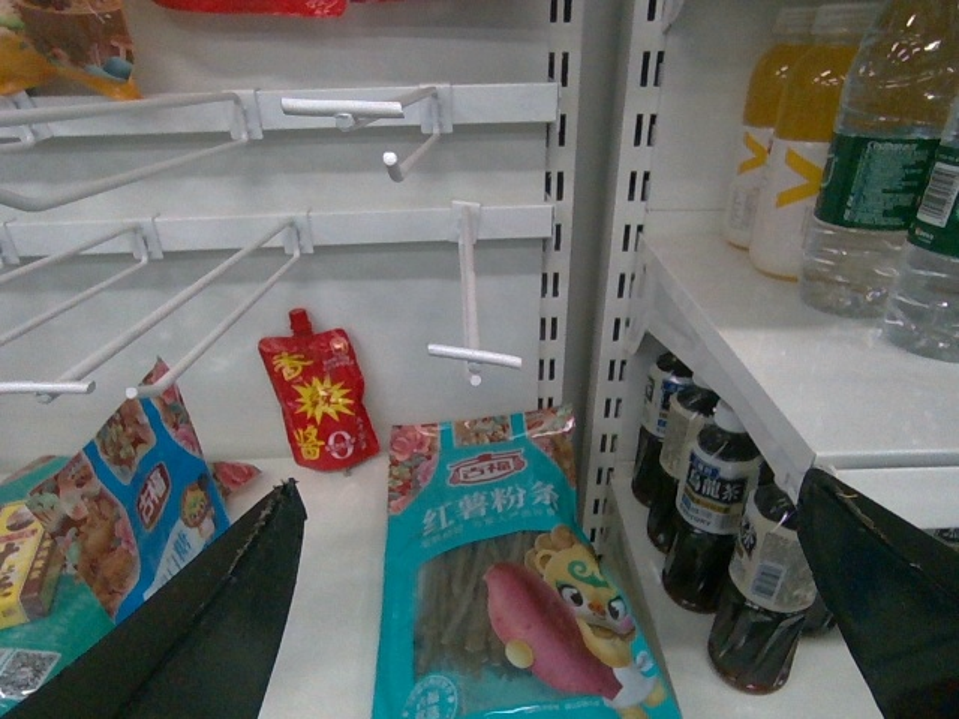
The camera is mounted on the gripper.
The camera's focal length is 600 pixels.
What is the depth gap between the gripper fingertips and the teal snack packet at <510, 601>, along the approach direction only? 21.6 cm
